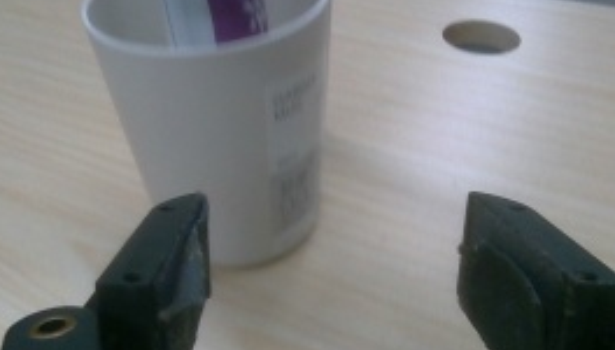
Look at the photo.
[request] Depth of the point at (196,43) from the viewer?
[reply] The camera is 147 millimetres from the point at (196,43).
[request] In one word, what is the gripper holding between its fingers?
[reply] Nothing
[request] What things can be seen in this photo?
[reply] A white cup with a purple and white item inside stands on a light wooden surface that has a round hole, with two dark gripper fingers in front.
[request] Which object has the greater depth, the point at (248,155) or the point at (248,262)?
[reply] The point at (248,262) is deeper.
[request] How far from the camera would you say the point seen at (299,157) is?
[reply] 173 millimetres or so.
[request] For the point at (485,204) and the point at (157,290), whose distance to the camera is larger?
[reply] The point at (485,204).
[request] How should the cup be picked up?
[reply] Grip it gently by its sides and keep it upright so that what's inside doesn't fall out.
